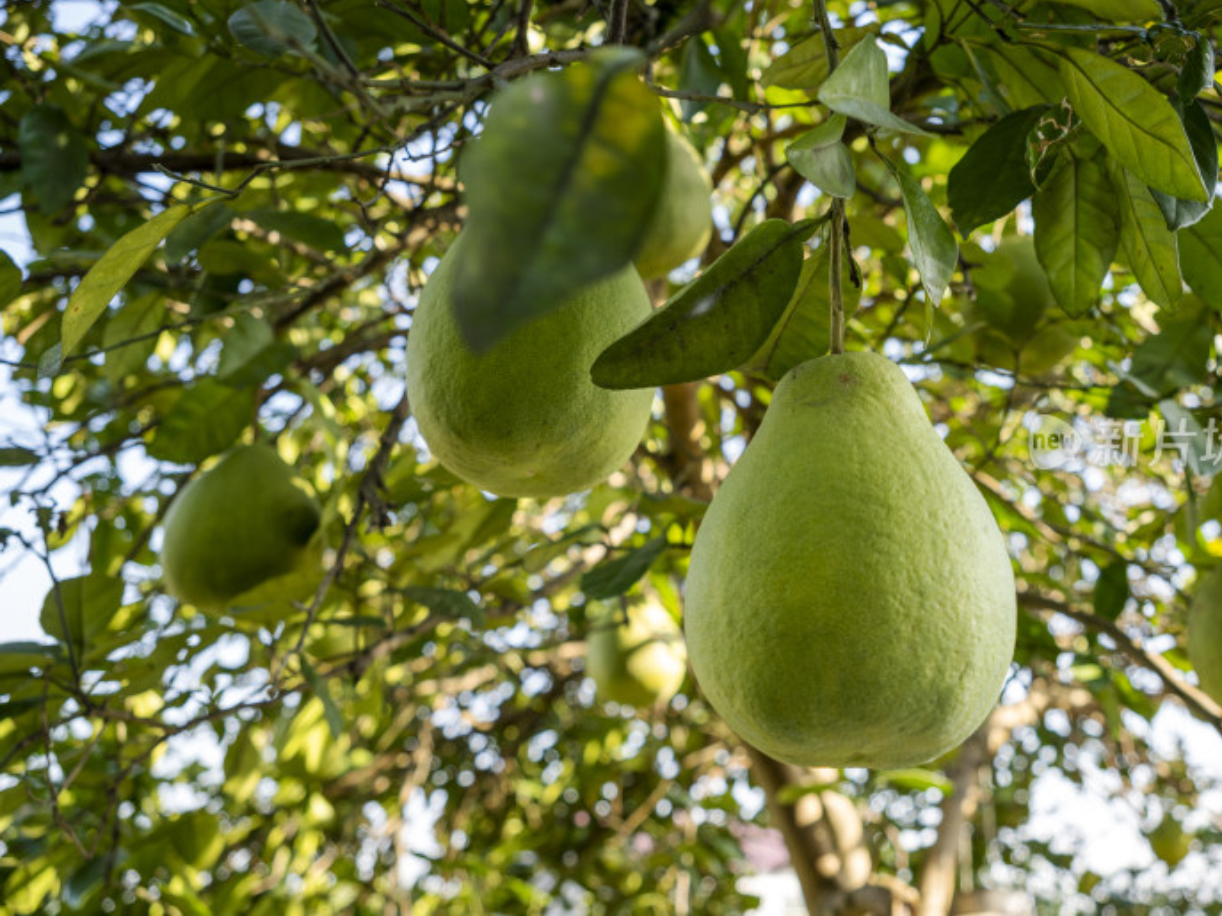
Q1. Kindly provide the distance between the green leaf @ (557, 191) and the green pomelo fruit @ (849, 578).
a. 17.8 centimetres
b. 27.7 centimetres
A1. b

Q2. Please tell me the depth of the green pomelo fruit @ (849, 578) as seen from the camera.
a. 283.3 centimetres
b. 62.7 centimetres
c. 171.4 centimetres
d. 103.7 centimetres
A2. b

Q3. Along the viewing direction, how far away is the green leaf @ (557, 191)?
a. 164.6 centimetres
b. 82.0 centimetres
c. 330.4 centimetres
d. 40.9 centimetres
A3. d

